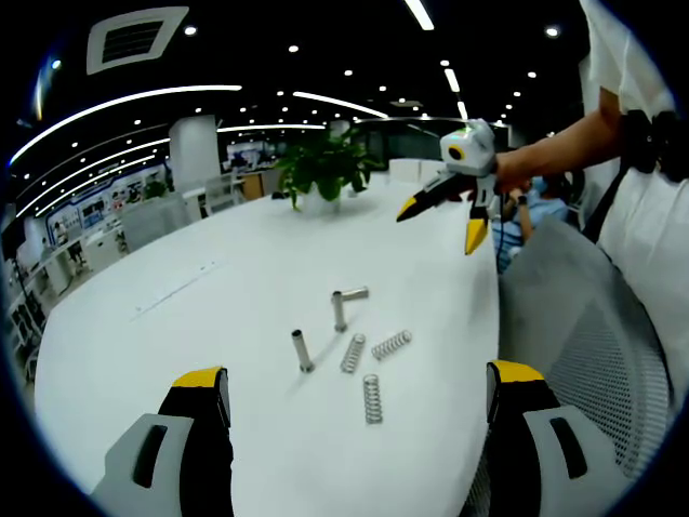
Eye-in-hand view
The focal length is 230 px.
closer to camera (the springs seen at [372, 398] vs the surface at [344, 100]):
the springs seen at [372, 398]
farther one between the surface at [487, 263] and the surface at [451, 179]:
the surface at [487, 263]
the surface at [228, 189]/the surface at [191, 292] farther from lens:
the surface at [228, 189]
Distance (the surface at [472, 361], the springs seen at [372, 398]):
12.7 centimetres
